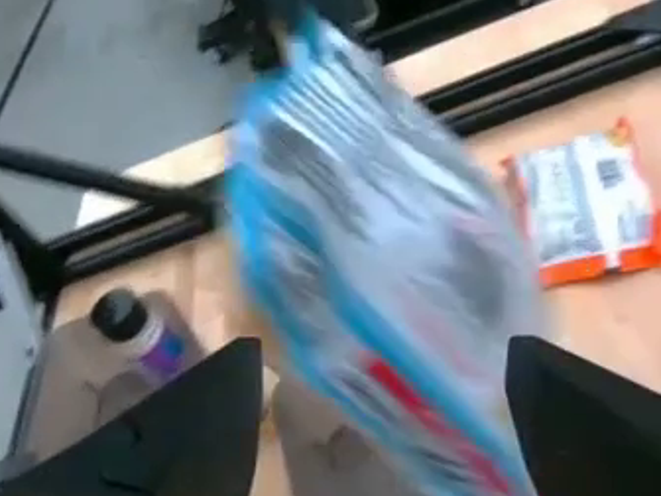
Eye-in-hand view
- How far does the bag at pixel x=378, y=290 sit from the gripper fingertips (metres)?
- 0.024 metres
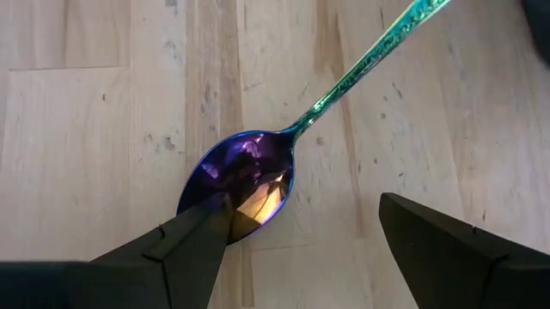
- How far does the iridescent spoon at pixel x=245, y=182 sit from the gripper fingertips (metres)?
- 0.024 metres
